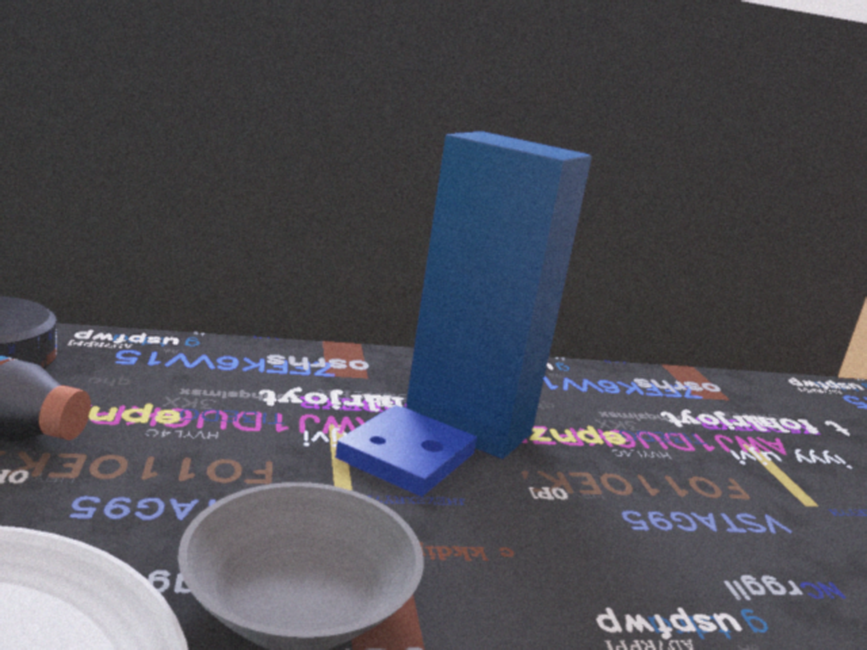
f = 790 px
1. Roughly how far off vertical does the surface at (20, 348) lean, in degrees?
0
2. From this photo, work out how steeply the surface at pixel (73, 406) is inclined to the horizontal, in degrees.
89
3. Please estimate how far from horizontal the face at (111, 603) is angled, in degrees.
26
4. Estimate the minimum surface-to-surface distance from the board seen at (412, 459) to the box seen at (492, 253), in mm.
6
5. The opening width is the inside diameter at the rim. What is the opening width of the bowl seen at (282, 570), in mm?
106
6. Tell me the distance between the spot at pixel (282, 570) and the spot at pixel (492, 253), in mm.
231
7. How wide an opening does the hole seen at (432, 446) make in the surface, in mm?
16
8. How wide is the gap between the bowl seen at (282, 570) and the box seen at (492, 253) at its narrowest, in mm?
141
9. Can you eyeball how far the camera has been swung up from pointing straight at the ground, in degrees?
70
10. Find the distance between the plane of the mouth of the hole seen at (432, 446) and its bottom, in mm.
7
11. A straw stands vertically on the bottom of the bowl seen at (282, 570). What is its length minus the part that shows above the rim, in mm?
27
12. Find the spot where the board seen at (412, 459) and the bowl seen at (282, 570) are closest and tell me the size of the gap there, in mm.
66
